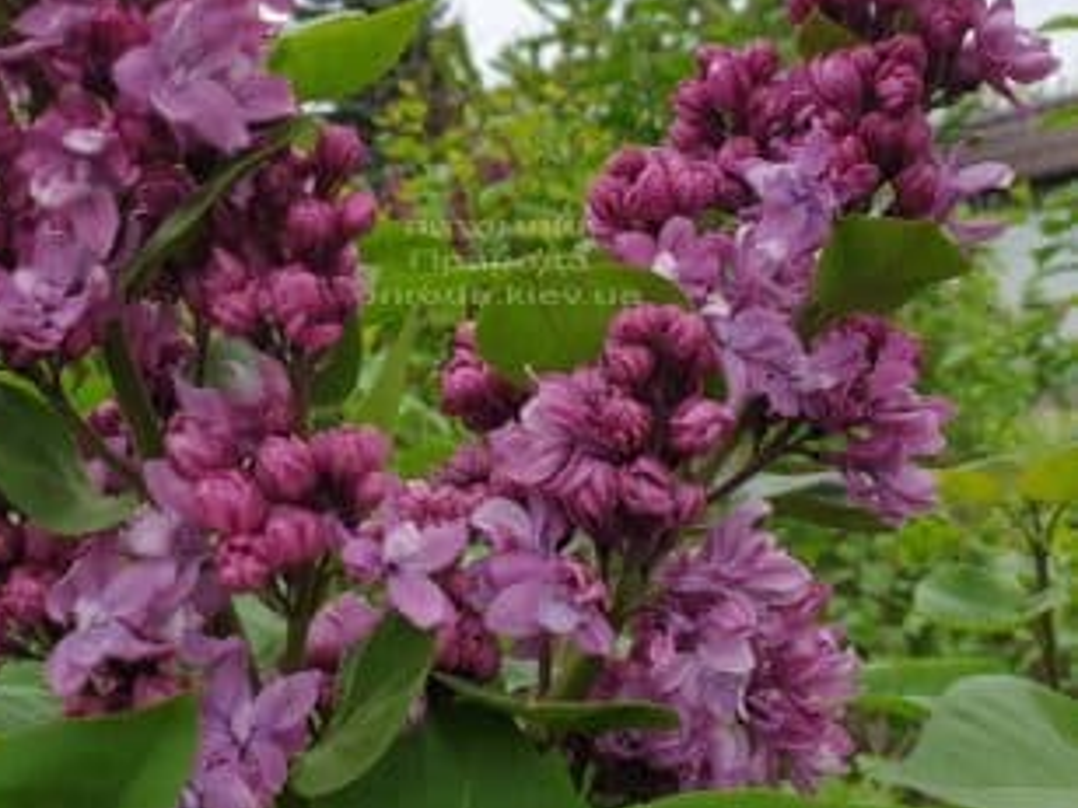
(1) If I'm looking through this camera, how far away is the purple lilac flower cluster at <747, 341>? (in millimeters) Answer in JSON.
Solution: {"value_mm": 452}
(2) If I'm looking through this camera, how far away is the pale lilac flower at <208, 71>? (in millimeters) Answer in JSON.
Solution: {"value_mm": 437}
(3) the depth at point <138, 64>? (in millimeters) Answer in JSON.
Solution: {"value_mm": 431}
